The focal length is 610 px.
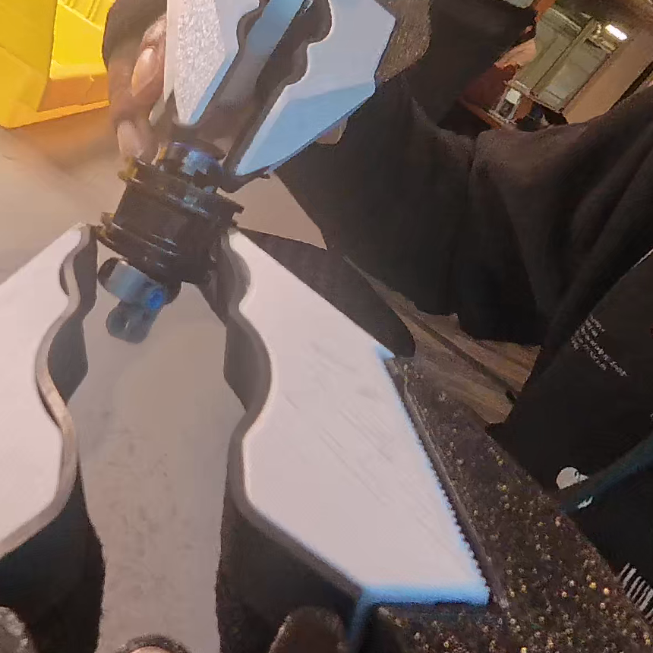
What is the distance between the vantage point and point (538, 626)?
0.229ft

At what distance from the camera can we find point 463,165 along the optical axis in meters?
0.41

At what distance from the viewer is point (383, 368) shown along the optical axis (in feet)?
0.33

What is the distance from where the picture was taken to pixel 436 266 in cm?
42.0

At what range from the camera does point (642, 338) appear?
0.30m

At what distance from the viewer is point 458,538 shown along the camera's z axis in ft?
0.25

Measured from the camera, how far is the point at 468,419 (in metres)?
0.09

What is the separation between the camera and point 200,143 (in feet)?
0.44

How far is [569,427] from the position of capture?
12.33 inches
